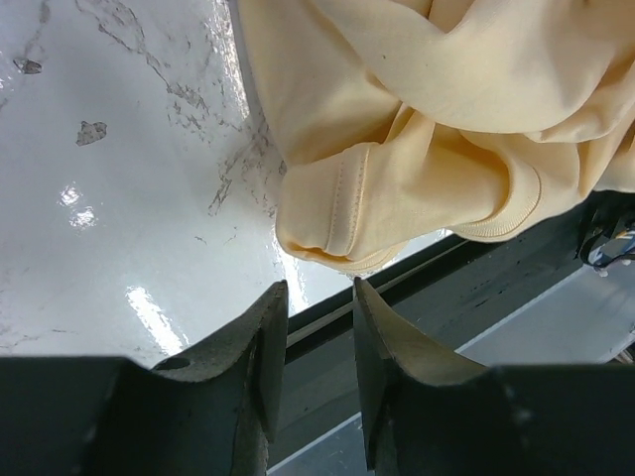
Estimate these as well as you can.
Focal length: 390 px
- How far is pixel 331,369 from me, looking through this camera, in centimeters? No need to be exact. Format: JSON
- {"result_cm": 29}
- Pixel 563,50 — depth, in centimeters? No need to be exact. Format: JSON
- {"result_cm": 14}
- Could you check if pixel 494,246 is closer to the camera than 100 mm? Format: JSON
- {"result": false}
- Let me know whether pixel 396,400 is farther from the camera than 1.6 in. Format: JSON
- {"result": true}
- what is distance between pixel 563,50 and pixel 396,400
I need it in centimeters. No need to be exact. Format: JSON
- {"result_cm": 14}
